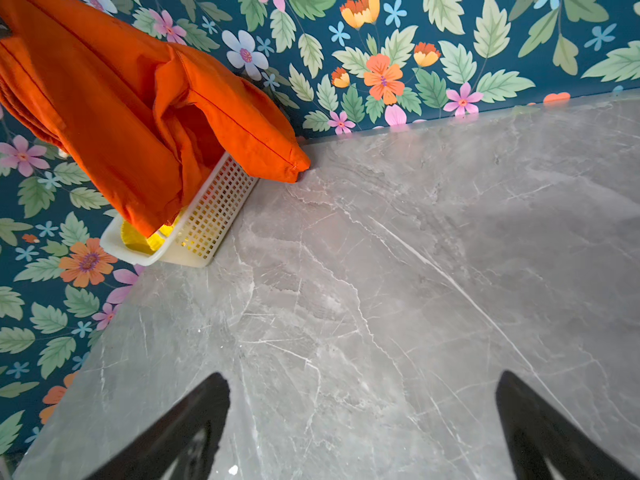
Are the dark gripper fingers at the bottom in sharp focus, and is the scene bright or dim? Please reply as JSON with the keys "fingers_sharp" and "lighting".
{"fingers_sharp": false, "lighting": "bright"}
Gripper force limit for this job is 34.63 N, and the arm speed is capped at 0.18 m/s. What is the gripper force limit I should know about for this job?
The gripper force limit is 34.63 N.
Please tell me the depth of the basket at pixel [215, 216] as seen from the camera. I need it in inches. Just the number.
21.6
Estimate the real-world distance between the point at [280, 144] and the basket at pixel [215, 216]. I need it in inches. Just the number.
7.2
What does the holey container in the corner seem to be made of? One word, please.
Plastic
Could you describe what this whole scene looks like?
A grey, marble-patterned surface with pale veins meets dark teal floral-patterned walls at a corner. In the upper left, a bright orange piece of fabric is draped over a whitish perforated basket with something yellow inside. Two dark, blurry gripper fingers poke in from the bottom edge.
